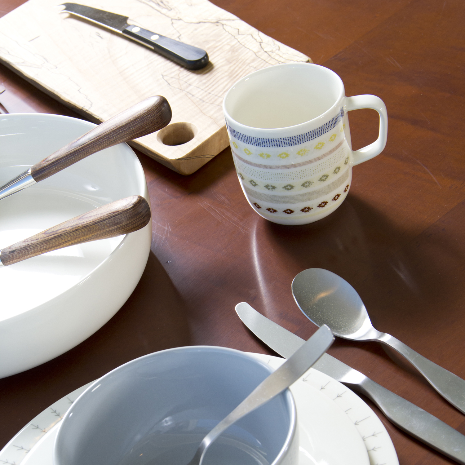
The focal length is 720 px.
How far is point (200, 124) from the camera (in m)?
0.614
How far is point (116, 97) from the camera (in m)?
0.667
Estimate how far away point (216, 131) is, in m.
0.597
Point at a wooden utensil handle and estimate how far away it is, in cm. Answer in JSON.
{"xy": [108, 135], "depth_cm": 50.7}
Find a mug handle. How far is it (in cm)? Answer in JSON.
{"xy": [383, 125], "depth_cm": 50.4}
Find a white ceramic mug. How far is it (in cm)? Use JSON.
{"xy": [295, 140], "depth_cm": 46.5}
